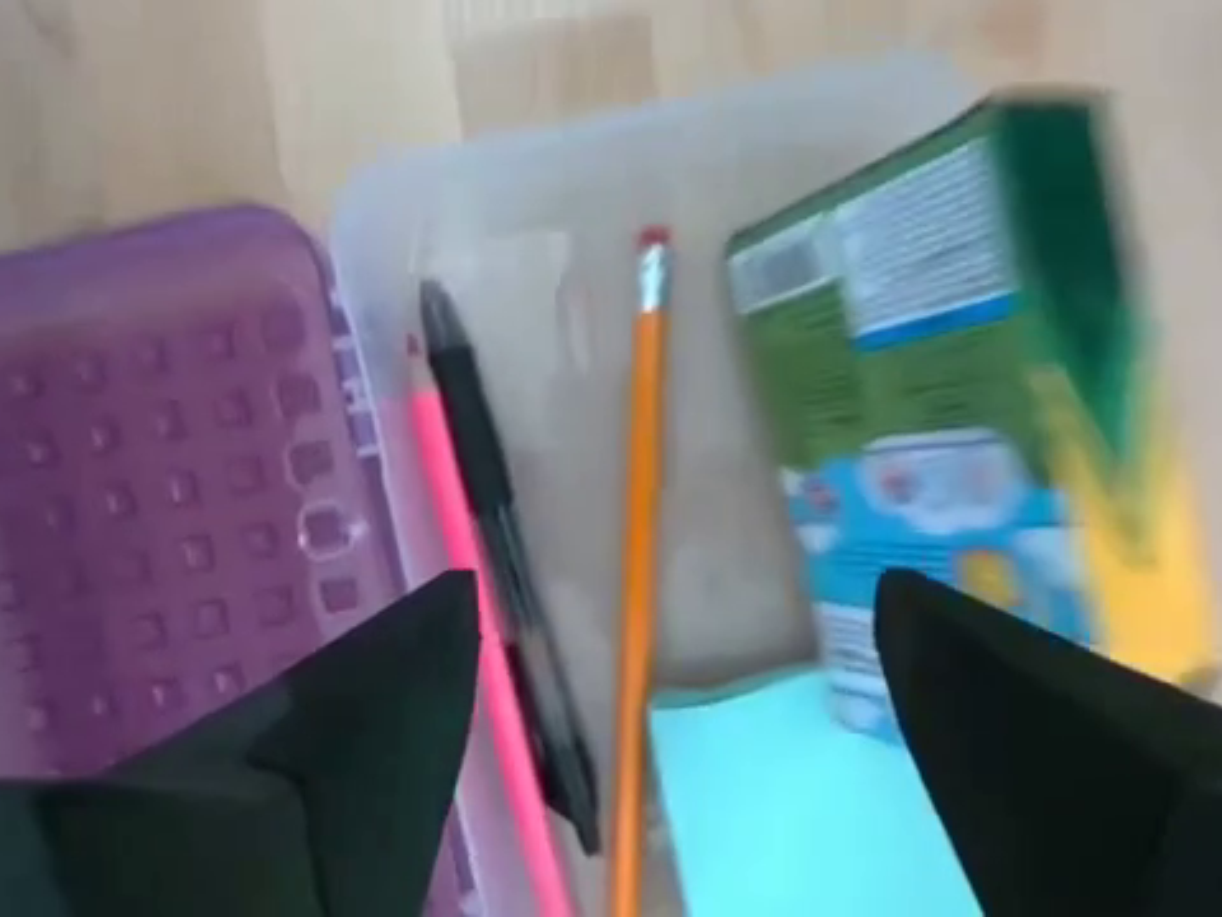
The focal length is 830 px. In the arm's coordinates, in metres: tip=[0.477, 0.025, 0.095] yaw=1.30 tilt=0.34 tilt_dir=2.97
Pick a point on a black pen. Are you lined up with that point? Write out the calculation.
Black pen: pixel (484, 472)
Spot straight below the gripper: (664, 543)
Error right in the picture: about -0.040 m
Error up in the picture: about 0.017 m
Picture right, in the arm's axes = (cos(yaw), sin(yaw)) = (cos(1.30), sin(1.30)) = (0.267, 0.964)
Picture up, in the arm's axes = (-sin(yaw), cos(yaw)) = (-0.964, 0.267)
Move = error right * picture right + error up * picture up = -0.040 * (0.267, 0.964) + 0.017 * (-0.964, 0.267) = (-0.027, -0.034) m
Target = tip + move = (0.477, 0.025) + (-0.027, -0.034) = (0.450, -0.009) m
Distance to move = sqrt((-0.027)^2 + (-0.034)^2) = 0.043 m
Lined up (within 0.02 m)? 0.043 >= 0.02, so no
